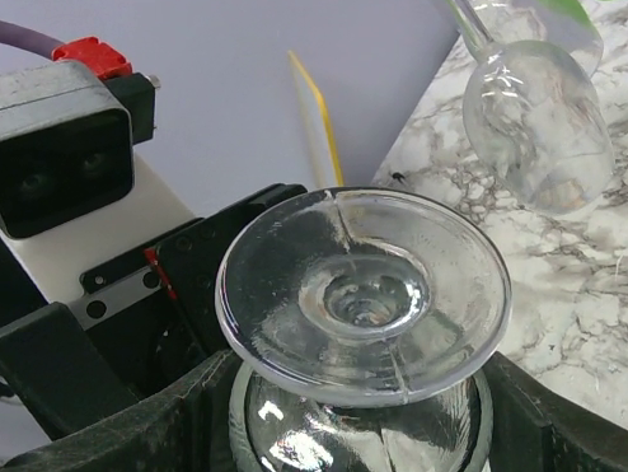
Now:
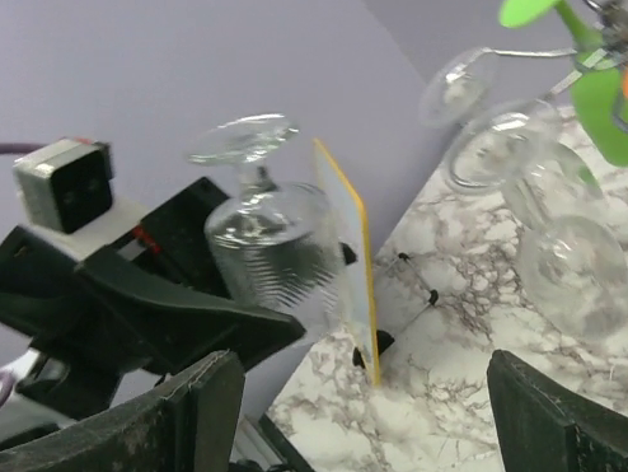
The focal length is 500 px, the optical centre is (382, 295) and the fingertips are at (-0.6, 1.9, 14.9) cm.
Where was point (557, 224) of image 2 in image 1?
[503, 47]
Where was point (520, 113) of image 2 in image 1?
out of view
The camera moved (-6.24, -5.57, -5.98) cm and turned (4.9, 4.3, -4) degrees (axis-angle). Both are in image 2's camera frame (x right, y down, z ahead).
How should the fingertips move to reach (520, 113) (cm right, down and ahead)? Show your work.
In image 1: out of view, so can't triangulate
Depth ≈ 27.4 cm
Right of the camera = (x - centre x) · depth / focal length = (520 - 382) · 27.4 / 500 = 7.6 cm
Down from the camera = (y - centre y) · depth / focal length = (113 - 295) · 27.4 / 500 = -10.0 cm
Offset = (right, down, depth) - fingertips = (7.6, -10.0, 27.4) - (-0.6, 1.9, 14.9) = (8.2, -11.9, 12.5) cm
Between the fingers? no
